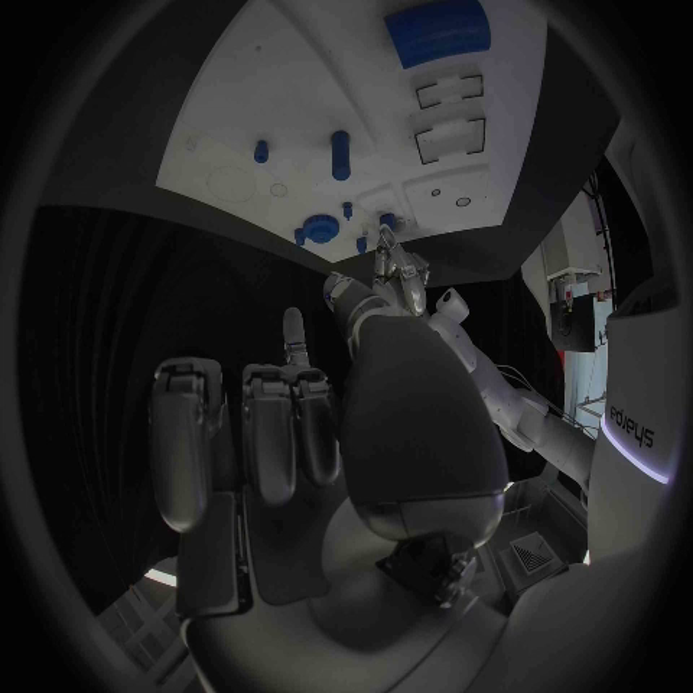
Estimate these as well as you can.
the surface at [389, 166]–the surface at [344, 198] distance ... 7.9 centimetres.
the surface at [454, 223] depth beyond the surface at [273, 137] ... 16.2 centimetres.
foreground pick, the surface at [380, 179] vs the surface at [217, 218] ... The surface at [380, 179].
